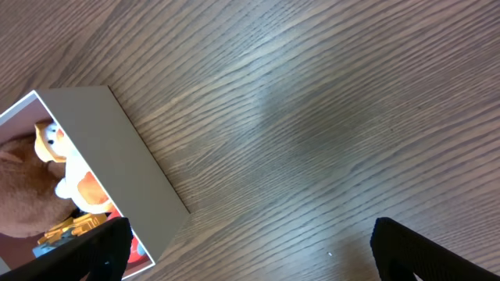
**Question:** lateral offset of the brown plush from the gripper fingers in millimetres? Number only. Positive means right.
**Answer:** -239

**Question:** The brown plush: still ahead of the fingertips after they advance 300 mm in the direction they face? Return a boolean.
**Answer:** False

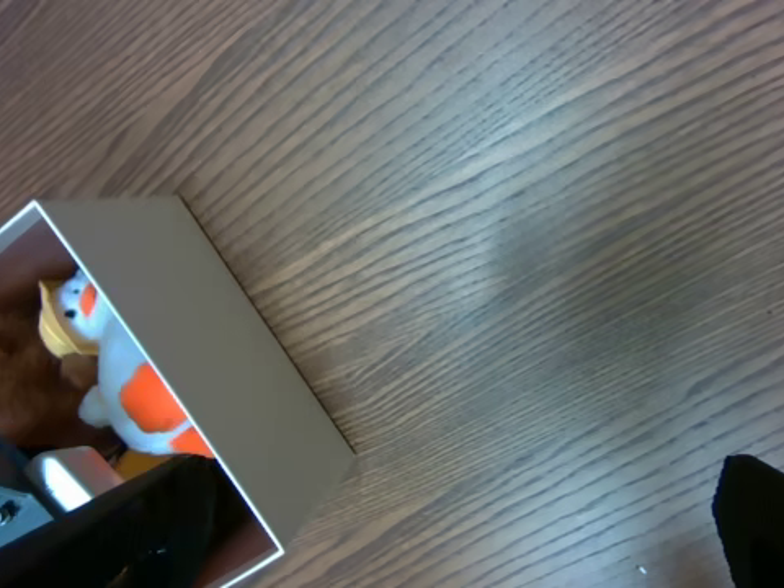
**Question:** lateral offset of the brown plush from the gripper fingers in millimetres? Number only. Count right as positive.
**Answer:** -245

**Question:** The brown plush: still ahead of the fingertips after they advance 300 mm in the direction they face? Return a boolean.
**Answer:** False

